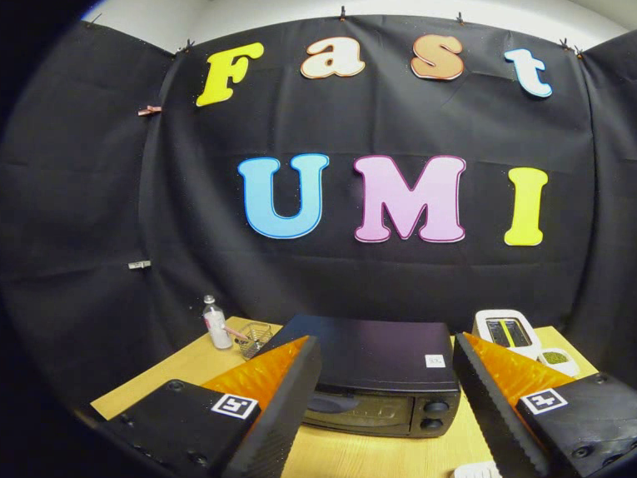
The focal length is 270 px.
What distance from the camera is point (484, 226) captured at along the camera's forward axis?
763 millimetres

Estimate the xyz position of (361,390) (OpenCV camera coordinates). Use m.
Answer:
(0.045, 0.239, 0.319)

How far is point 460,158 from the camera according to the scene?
0.748m

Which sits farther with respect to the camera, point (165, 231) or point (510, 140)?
point (165, 231)

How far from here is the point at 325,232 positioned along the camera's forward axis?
2.893ft

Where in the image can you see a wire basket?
(255, 338)

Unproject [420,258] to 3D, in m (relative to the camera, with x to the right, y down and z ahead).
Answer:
(0.323, 0.074, 0.823)

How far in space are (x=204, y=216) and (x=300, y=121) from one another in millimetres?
508

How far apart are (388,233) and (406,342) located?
0.479 metres

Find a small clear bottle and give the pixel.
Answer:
[216,323]

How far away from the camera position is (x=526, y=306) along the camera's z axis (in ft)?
2.481

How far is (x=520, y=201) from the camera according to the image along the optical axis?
28.33 inches

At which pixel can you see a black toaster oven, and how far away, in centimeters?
(374, 370), 35.5 centimeters

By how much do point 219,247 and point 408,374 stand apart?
0.801 m

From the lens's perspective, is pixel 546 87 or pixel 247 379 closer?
pixel 247 379

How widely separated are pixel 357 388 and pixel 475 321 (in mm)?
364

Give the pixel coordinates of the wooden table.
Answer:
(357, 470)

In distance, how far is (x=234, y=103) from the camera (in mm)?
886

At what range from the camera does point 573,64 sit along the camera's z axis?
520 millimetres

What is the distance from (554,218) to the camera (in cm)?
69.3

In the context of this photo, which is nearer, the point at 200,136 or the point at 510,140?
the point at 510,140
